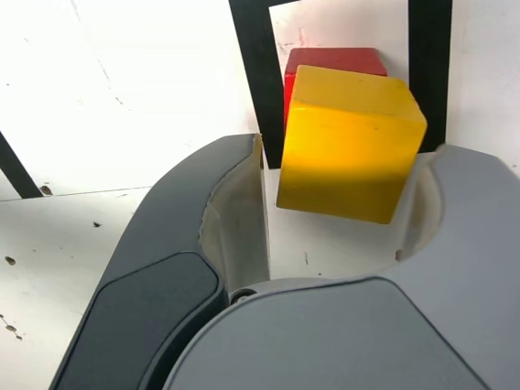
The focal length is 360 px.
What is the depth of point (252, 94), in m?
0.191
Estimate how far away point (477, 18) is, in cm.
15.6
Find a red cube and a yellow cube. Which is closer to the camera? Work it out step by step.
Red cube: pixel (364, 60), depth ~ 15.6 cm
Yellow cube: pixel (356, 128), depth ~ 10.3 cm
Comparison: 10.3 < 15.6
Closer: yellow cube
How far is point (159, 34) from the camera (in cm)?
18.1
